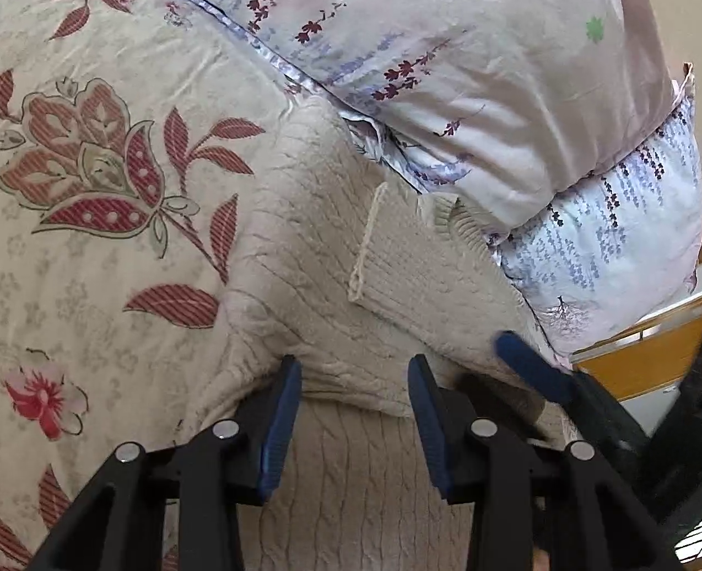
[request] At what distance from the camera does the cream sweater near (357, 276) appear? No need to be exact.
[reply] About 17 cm.
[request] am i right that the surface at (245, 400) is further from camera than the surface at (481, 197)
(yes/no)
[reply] No.
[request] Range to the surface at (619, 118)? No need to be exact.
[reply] About 22 cm.
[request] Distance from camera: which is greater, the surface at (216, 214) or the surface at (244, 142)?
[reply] The surface at (244, 142).
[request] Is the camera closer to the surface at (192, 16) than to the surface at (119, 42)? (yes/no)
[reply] No.
